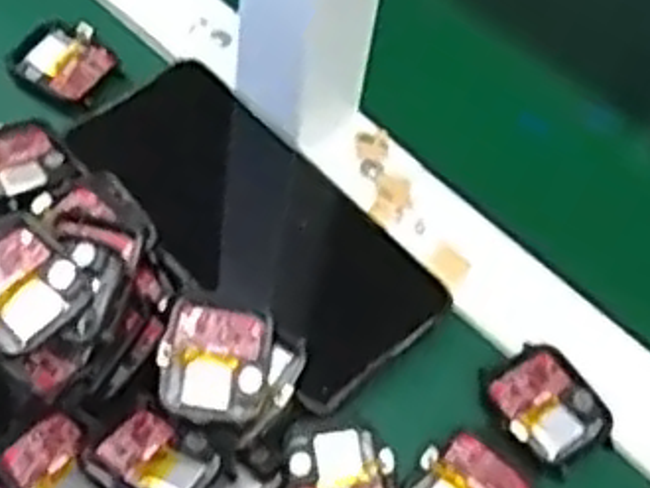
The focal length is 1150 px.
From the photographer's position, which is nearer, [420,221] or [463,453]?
[463,453]

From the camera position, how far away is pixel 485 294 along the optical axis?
462mm

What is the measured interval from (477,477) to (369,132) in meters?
0.16

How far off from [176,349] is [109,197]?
0.08 metres

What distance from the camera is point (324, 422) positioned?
420 mm

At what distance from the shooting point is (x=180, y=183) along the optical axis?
2.253 ft

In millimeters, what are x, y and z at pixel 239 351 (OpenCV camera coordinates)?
(-30, 38, 405)

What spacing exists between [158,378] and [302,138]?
0.433 feet

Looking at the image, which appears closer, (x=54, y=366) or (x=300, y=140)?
(x=54, y=366)

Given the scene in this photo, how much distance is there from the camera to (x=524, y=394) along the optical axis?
434mm

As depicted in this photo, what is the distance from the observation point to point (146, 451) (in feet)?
1.27

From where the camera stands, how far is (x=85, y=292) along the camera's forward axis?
0.37m

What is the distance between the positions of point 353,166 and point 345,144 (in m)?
0.01

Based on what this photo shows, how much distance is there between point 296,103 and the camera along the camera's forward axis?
0.46 metres

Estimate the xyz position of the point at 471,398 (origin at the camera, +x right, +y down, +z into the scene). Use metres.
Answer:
(0.054, 0.057, 0.433)

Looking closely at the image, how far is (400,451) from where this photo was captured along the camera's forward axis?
1.364 ft

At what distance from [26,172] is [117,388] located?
11.0 cm

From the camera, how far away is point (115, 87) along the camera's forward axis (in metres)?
0.50

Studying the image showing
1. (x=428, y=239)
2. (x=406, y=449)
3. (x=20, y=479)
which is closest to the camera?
(x=20, y=479)

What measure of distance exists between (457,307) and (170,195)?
0.29 meters

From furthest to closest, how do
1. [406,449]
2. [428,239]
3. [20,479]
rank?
1. [428,239]
2. [406,449]
3. [20,479]

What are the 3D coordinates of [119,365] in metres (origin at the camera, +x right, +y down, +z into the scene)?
(-0.071, 0.042, 0.397)
